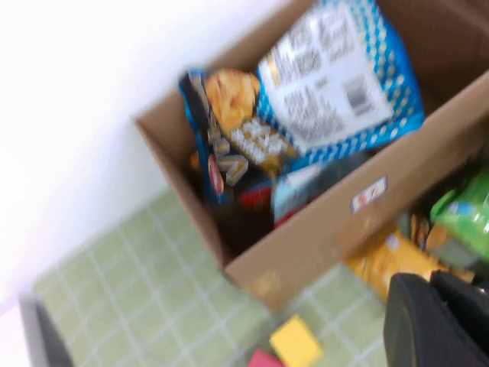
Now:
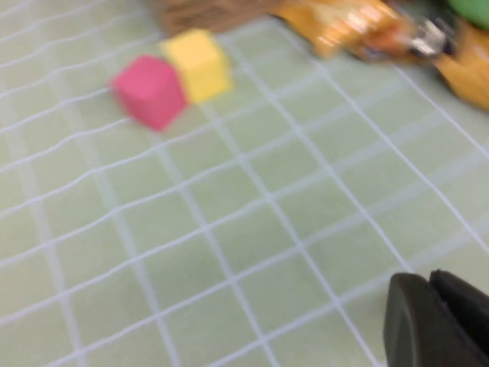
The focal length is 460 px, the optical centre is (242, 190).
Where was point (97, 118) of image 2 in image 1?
out of view
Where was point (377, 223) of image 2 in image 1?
out of view
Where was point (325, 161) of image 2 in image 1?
out of view
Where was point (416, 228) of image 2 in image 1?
out of view
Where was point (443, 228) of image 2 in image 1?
out of view
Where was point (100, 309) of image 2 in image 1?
out of view
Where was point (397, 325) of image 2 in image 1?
on the gripper
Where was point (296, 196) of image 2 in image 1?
out of view
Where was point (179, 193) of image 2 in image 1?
out of view
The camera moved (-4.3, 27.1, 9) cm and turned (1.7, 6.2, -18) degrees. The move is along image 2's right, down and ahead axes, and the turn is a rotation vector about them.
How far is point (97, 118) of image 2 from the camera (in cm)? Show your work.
In image 1: out of view, so can't triangulate
Depth ≈ 38.6 cm
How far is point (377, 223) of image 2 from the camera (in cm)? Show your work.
In image 1: out of view, so can't triangulate
Depth ≈ 31.1 cm
